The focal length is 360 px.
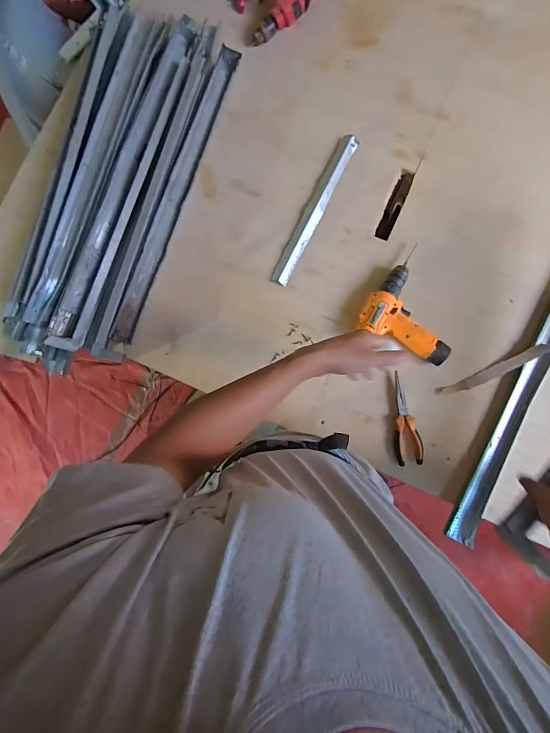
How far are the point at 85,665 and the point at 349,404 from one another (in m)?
0.694

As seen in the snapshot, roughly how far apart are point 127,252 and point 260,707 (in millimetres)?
823

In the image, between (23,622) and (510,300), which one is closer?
(23,622)

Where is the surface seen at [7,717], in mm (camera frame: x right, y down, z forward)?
(-109, 142, 147)

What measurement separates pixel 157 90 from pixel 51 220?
40.0 cm

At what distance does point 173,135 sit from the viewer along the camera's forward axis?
0.843 meters

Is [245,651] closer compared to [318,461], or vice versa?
[245,651]

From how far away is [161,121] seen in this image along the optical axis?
2.737ft

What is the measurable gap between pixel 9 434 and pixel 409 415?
5.537ft

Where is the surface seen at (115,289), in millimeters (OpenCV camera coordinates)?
(-353, -170, 805)

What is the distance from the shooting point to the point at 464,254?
82.0cm

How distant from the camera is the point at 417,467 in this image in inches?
30.22

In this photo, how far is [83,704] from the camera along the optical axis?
15.5cm

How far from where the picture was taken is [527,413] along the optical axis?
76.2 cm

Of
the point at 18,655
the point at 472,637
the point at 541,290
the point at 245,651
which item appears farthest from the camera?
the point at 541,290

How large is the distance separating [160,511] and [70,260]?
730 millimetres

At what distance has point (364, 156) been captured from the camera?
85.6 cm

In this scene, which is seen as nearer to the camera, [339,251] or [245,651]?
[245,651]

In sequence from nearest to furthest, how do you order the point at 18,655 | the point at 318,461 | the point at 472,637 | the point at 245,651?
the point at 18,655
the point at 245,651
the point at 472,637
the point at 318,461

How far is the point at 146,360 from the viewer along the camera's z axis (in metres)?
0.836

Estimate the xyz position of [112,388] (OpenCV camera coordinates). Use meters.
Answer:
(-0.719, 0.097, 1.602)

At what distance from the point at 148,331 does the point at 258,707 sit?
0.766 m

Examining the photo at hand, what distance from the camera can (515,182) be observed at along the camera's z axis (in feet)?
2.672
